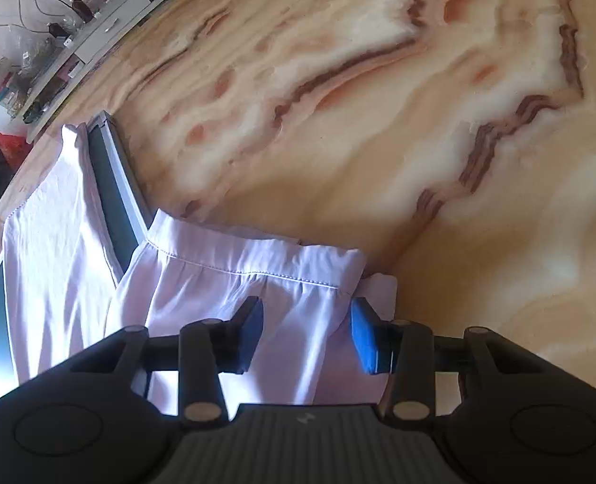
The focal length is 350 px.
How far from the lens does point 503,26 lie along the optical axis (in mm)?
228

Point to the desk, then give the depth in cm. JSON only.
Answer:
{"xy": [400, 102], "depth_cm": 24.2}

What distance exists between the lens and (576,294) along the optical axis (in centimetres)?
14.8

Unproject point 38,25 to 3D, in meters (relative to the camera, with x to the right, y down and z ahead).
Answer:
(-1.481, -1.197, 1.311)

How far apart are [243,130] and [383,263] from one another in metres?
0.175

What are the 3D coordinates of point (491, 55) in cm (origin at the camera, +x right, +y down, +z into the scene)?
(15.3, -14.7, 22.4)

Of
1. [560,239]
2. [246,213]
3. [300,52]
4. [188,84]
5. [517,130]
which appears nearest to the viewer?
[560,239]

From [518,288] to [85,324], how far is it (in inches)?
13.04

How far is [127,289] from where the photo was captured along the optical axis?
0.208 metres

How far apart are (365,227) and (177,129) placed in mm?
238

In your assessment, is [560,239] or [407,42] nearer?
[560,239]

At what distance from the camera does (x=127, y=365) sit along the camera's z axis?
0.229 feet

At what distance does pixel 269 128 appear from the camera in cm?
28.7

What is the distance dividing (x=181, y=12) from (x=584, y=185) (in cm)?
63.5

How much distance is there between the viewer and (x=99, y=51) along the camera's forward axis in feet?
4.691

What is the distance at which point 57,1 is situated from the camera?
1.286 meters

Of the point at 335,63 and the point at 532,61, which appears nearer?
the point at 532,61

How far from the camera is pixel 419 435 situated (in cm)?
5.2
